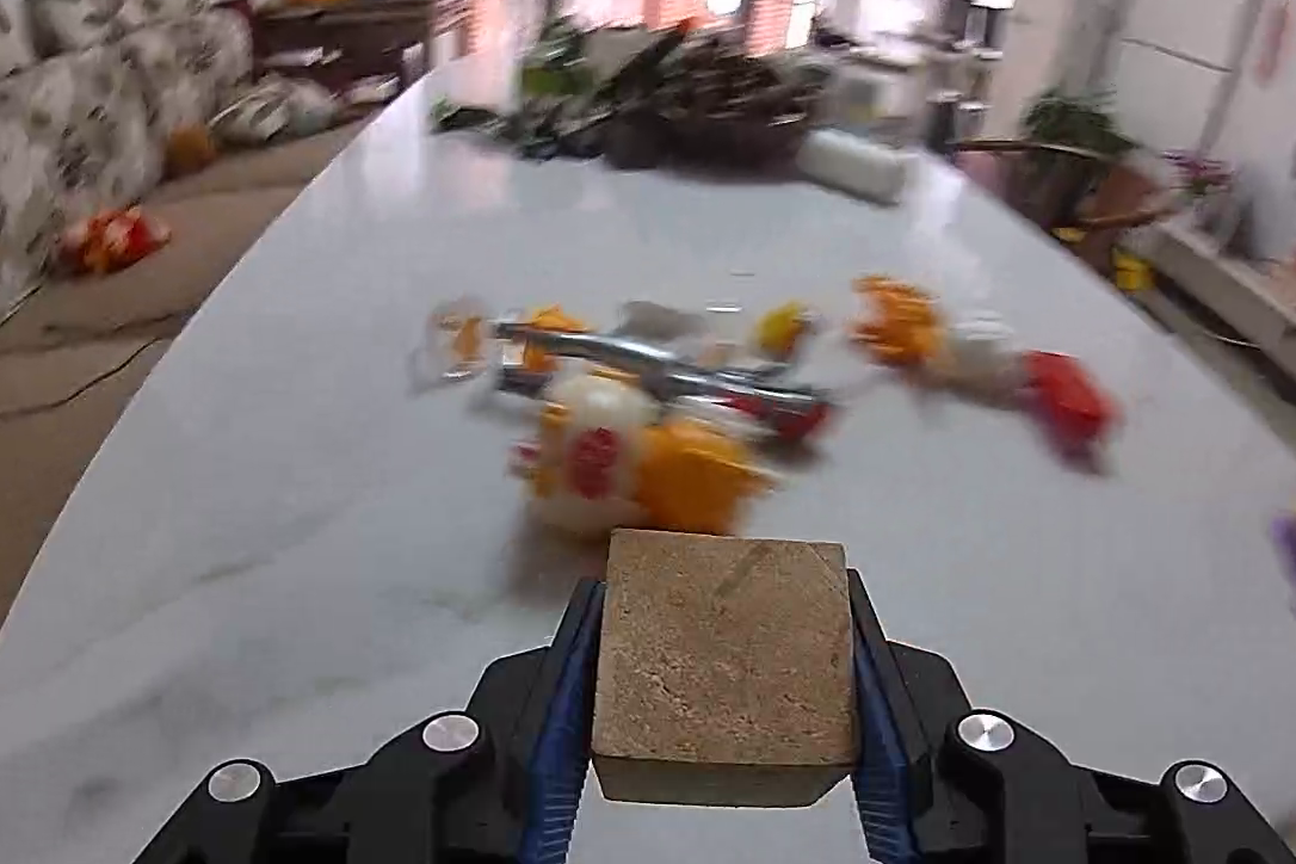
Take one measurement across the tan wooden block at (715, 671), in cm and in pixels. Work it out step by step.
Actual size ≈ 3.4 cm
Opposite edges: (596, 664), (857, 680)
Size in the image = sqrt((857 - 596)^2 + (680 - 664)^2) = 261 px
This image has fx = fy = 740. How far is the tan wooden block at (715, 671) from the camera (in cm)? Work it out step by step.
Distance from the camera = focal length * actual size / size in the image = 740 * 3.4 / 261 = 9.6 cm
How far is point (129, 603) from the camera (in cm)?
21.6
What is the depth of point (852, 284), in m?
0.559
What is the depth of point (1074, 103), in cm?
302.1
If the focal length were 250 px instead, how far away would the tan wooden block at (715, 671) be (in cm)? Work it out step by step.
Distance from the camera = focal length * actual size / size in the image = 250 * 3.4 / 261 = 3.3 cm
